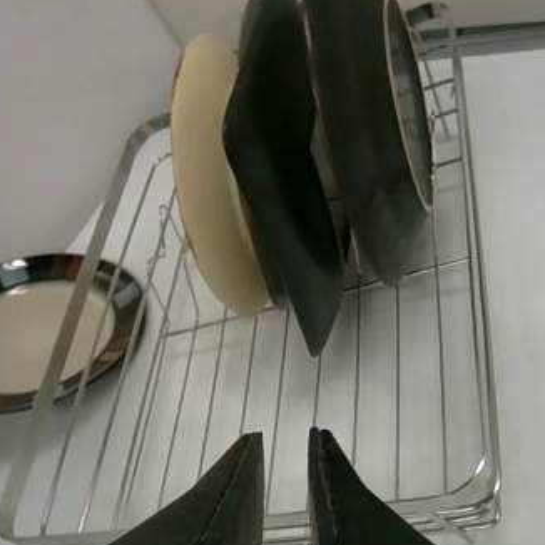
Q: Measure the plate seen at (269, 114) for me, longest side.
a) 12.3 cm
b) 7.8 cm
c) 19.5 cm
A: c
